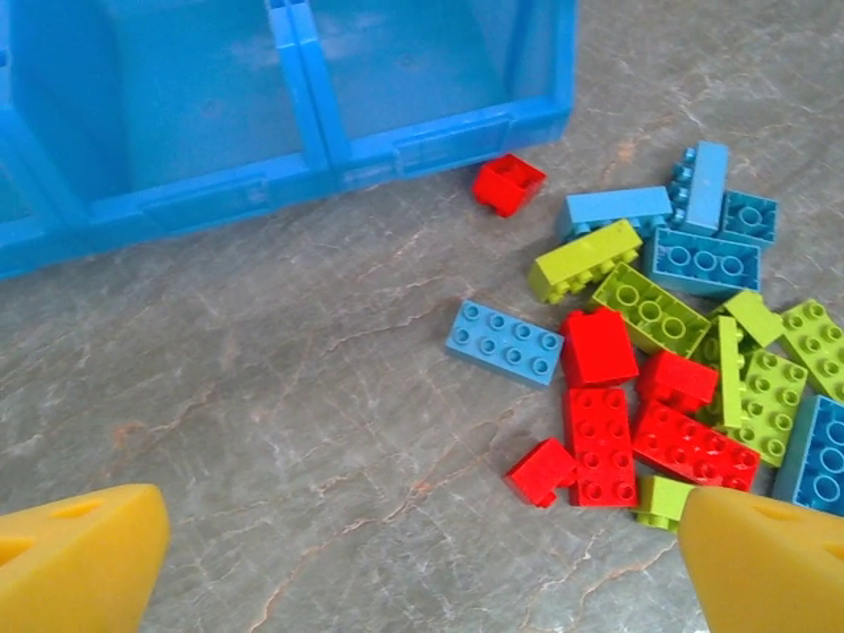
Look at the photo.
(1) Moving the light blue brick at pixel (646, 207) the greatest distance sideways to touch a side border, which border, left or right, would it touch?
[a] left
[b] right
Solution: a
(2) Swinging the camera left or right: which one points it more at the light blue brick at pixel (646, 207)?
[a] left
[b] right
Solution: b
